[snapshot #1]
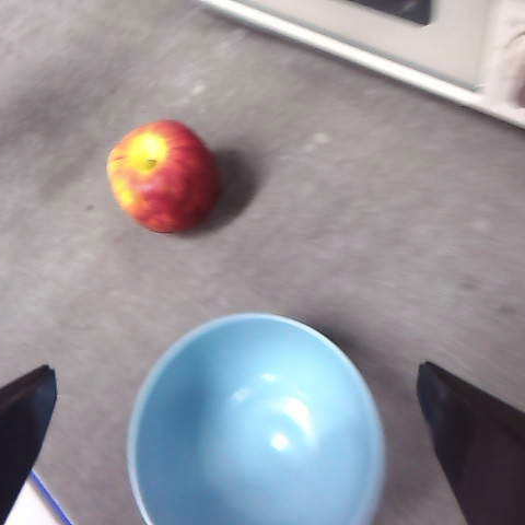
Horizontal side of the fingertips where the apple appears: left
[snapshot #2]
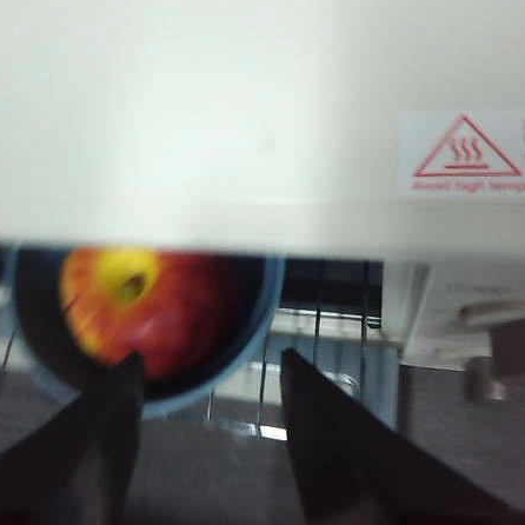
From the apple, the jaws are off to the right as seen in the photo.
